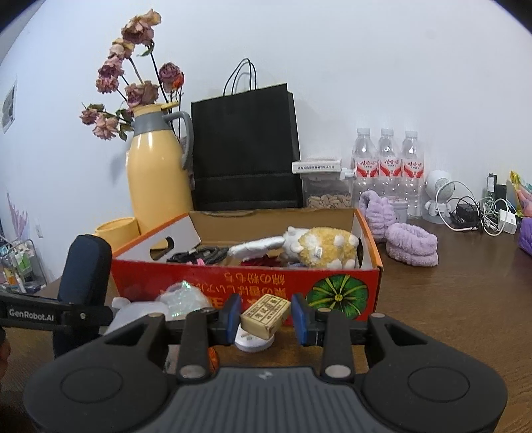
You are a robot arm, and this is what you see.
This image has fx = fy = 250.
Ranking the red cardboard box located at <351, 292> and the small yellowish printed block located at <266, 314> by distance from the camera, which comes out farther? red cardboard box
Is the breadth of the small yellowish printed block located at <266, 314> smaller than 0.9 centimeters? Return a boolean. false
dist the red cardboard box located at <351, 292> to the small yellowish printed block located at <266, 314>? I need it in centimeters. 11.4
